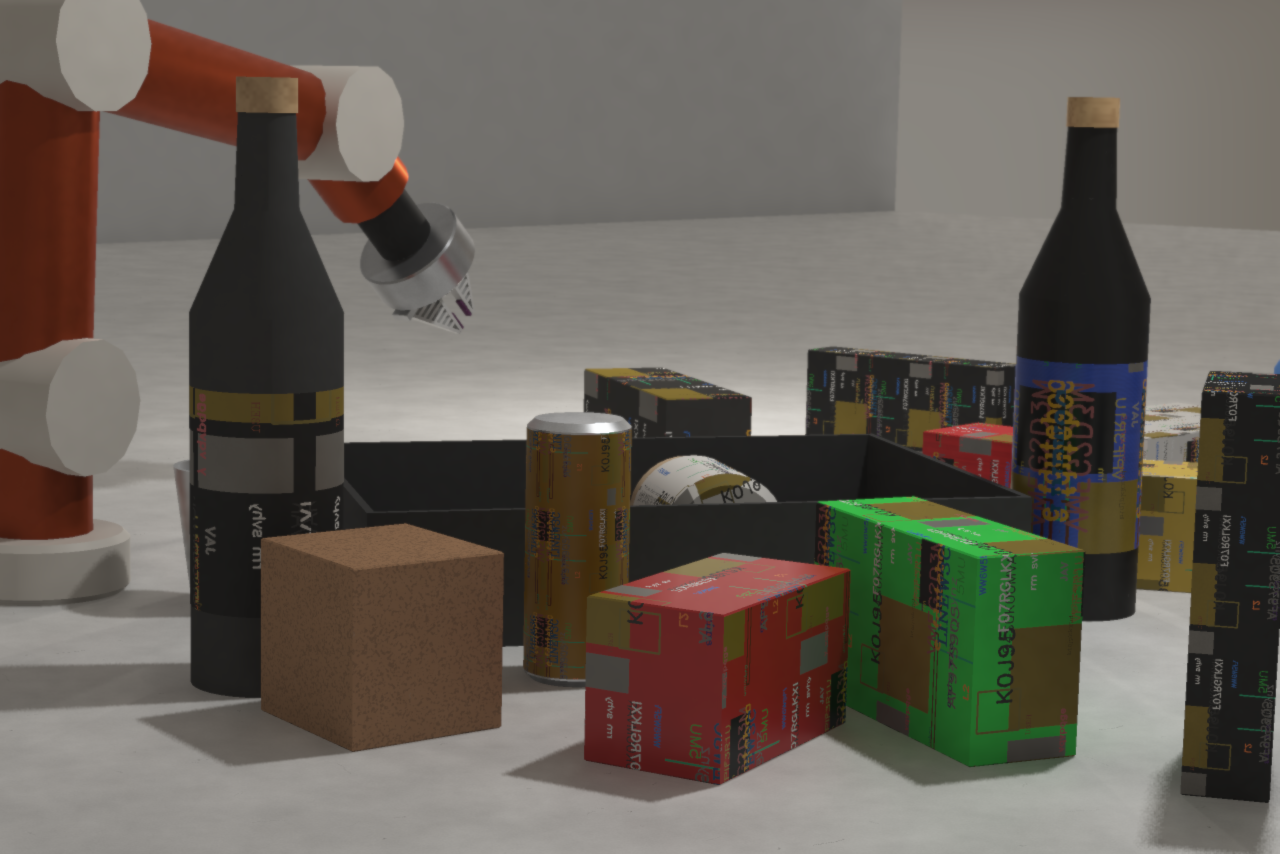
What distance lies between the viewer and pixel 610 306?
3.43m

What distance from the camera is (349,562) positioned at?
1.07 meters

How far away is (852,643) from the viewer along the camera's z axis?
45.86 inches

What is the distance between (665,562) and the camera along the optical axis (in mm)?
1303

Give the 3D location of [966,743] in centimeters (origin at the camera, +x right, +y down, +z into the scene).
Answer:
(14.7, 14.2, 107.0)

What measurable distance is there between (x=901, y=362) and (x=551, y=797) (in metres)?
1.01

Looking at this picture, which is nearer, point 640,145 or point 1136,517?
point 1136,517

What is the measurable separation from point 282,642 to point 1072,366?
0.50 meters

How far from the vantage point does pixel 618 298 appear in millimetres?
3571

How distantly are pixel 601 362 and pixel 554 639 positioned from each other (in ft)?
4.95

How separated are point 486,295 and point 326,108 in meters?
1.98

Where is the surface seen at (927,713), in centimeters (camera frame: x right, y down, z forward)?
(13.3, 13.2, 110.1)

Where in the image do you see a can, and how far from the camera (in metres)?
(572, 534), 1.185 metres

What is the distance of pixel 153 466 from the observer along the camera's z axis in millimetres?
1878

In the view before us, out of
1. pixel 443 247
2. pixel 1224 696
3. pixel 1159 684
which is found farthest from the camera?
pixel 443 247

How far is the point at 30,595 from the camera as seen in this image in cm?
135.8

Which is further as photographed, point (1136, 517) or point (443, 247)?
point (443, 247)

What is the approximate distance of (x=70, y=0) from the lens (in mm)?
1329
